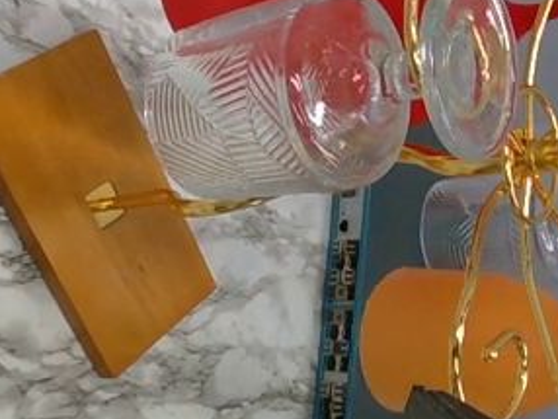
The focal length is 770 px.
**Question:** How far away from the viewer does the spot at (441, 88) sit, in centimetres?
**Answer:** Its depth is about 22.5 centimetres.

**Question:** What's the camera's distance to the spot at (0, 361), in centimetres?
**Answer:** The camera is 47.6 centimetres from the spot at (0, 361).

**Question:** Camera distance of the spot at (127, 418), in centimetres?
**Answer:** It's roughly 54.8 centimetres from the lens.

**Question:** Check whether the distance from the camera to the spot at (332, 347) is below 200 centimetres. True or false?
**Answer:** True.

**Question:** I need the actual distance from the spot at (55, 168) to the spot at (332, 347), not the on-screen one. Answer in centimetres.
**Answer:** roughly 32.9 centimetres

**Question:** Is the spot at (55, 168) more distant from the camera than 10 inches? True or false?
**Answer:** True.

